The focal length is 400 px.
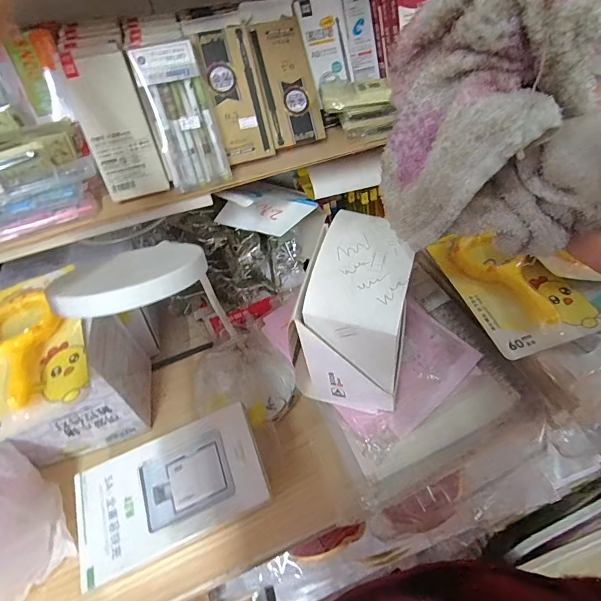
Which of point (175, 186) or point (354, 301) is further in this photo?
point (175, 186)

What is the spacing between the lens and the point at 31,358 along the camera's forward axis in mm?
395

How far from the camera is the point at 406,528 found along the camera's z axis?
1.975ft

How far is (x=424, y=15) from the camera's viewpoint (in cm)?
14.9

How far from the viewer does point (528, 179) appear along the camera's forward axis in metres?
0.171

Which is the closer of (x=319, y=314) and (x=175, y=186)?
(x=319, y=314)

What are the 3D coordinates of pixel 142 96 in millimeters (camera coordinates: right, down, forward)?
(-171, -224, 411)

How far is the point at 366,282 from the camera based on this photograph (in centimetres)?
32.0

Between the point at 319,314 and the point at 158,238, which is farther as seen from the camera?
the point at 158,238

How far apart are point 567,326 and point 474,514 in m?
0.335

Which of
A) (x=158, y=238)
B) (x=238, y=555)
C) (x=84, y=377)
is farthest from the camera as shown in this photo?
(x=158, y=238)

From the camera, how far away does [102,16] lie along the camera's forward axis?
46.7cm

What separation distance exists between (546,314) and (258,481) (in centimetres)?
32.8

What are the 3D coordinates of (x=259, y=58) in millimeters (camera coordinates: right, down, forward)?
(-51, -298, 452)

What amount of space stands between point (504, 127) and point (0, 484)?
517 millimetres

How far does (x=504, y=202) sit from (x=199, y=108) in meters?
0.370

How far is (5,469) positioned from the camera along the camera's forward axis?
0.430 m

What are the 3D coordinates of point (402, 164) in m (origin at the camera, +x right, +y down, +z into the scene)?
(0.049, -0.065, 0.180)

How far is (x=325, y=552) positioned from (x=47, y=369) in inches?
17.68

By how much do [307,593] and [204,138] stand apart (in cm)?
60.5

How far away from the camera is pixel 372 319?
0.312 metres

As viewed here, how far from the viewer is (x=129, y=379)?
49.3cm

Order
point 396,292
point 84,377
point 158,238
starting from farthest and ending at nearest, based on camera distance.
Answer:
point 158,238 → point 84,377 → point 396,292
